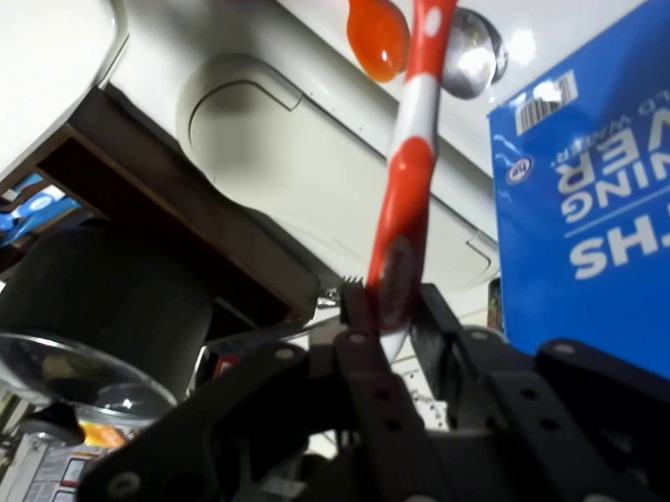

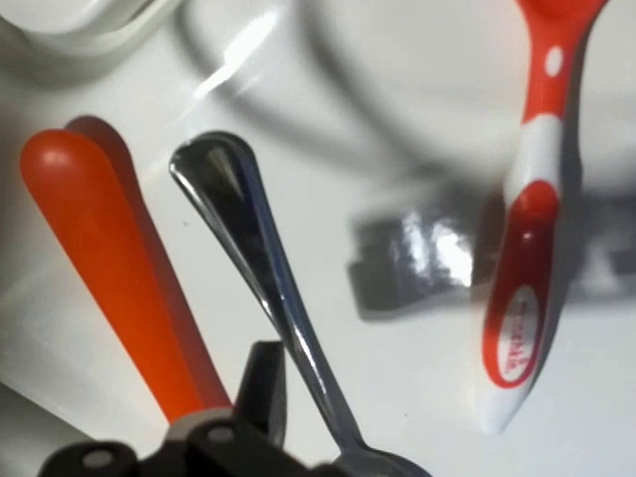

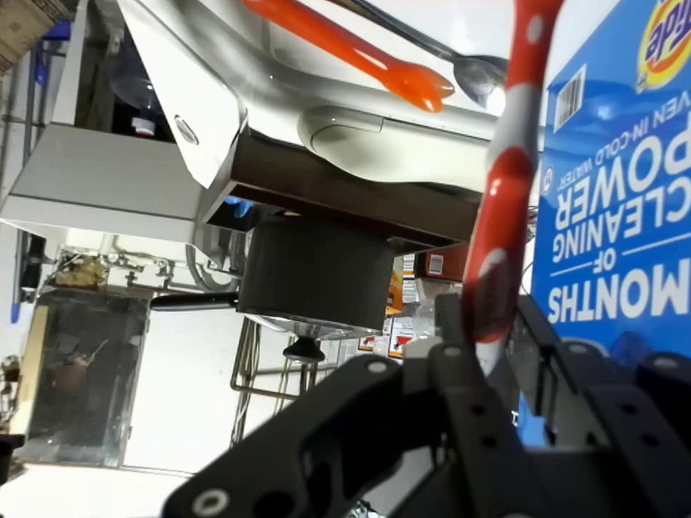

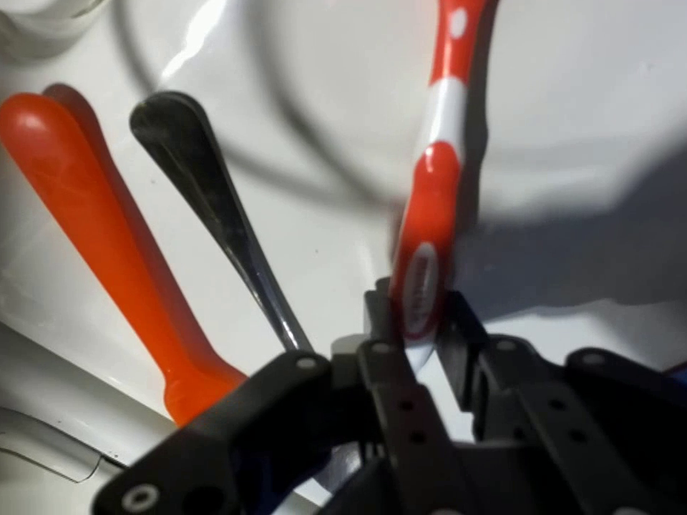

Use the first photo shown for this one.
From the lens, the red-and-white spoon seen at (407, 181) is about 14.5cm away.
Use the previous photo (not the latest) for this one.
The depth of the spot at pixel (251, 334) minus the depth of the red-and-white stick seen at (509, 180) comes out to 209.4cm.
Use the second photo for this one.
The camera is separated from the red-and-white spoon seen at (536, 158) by 16.4cm.
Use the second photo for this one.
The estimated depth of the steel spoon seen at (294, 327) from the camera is 20.2cm.
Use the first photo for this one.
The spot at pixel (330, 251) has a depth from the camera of 52.4cm.
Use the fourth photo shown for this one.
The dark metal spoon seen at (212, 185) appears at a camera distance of 15.3cm.
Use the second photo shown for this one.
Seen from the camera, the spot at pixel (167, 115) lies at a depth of 17.2cm.
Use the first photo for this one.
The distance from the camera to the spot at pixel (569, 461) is 8.1cm.
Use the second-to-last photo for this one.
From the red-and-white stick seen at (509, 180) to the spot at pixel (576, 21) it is 21.2cm.
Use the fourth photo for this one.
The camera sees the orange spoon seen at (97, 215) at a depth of 15.6cm.
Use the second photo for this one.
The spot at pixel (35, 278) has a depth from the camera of 20.0cm.
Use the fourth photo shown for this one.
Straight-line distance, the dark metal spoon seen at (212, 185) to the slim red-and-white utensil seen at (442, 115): 6.8cm.
